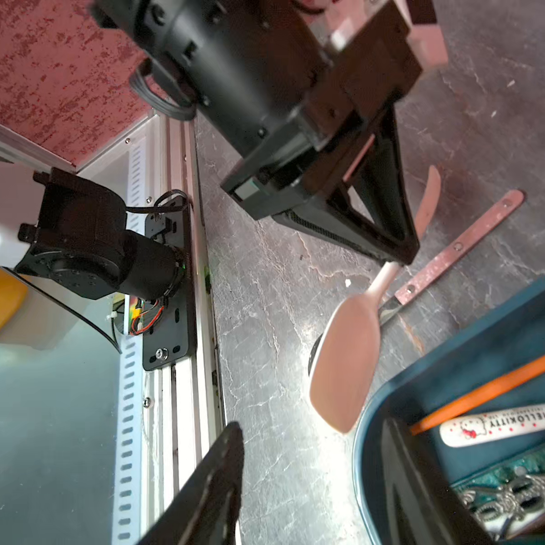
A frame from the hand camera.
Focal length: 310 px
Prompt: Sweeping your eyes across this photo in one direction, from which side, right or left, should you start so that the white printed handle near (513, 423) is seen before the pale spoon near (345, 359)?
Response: right

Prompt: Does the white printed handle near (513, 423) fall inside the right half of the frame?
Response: yes

